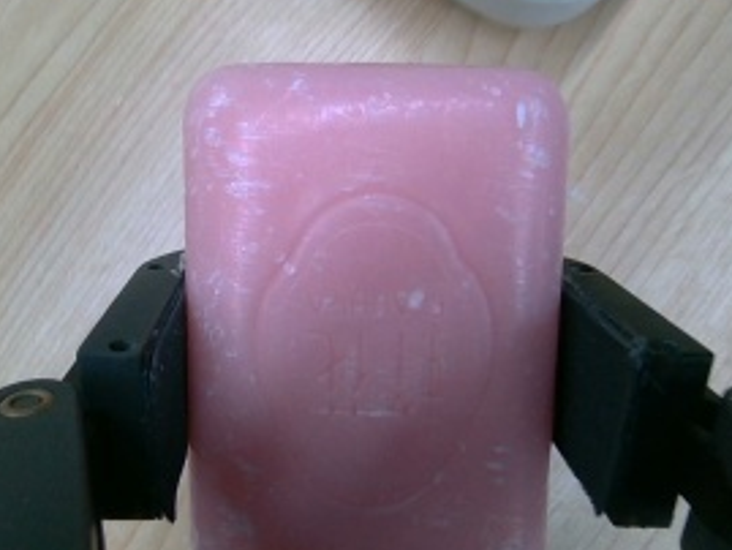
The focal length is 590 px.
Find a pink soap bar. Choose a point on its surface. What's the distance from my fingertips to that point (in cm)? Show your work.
Where the fingertips would meet: at (352, 325), depth ~ 11.4 cm
Pink soap bar: at (376, 172), depth ~ 6.8 cm
Ahead = object depth - fingertip depth = 6.8 - 11.4 = -4.6 cm
Right of the fingertips ~ -0.1 cm
Down from the fingertips ~ -2.0 cm
Distance = sqrt(ahead**2 + right**2 + down**2) = sqrt((-4.6)**2 + (-0.1)**2 + (-2.0)**2) = 5.0 cm
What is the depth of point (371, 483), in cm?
7.3
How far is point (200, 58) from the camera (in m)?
0.152
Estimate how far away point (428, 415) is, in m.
0.070
